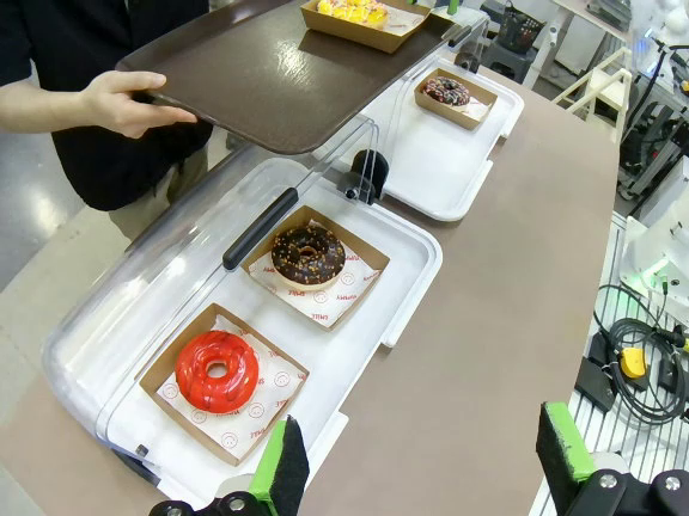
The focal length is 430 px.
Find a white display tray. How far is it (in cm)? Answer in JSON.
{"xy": [102, 351], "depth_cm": 29.9}
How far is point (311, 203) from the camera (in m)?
0.601
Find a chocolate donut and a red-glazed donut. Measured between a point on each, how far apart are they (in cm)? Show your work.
Chocolate donut: pixel (306, 253), depth ≈ 52.8 cm
Red-glazed donut: pixel (221, 394), depth ≈ 42.0 cm
Gap in the image plane ≈ 17.0 cm
Depth gap = 52.8 − 42.0 = 10.8 cm
Straight-line distance = √(gap in the image plane² + depth gap²) = √(17.0² + 10.8²) = 20.1 cm
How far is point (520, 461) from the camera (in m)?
0.485
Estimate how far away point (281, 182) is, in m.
0.395
